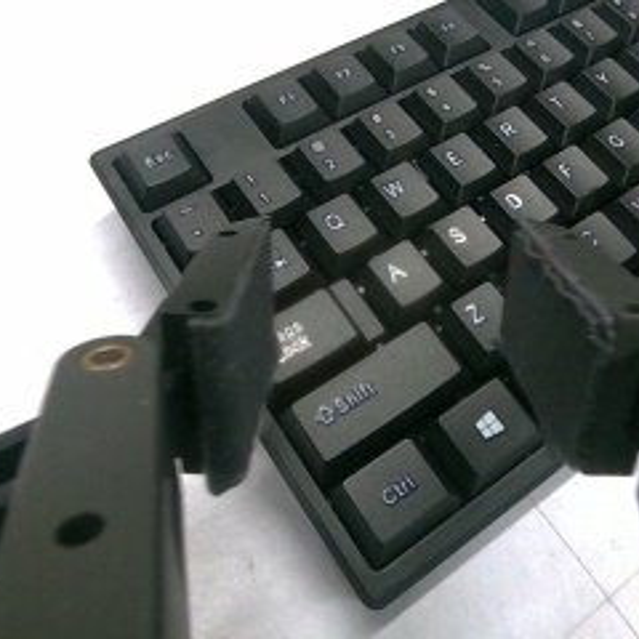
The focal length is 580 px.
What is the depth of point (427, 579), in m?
0.123
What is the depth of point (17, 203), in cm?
16.0
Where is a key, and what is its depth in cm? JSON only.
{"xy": [392, 499], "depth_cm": 11.4}
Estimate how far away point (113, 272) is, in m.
0.152
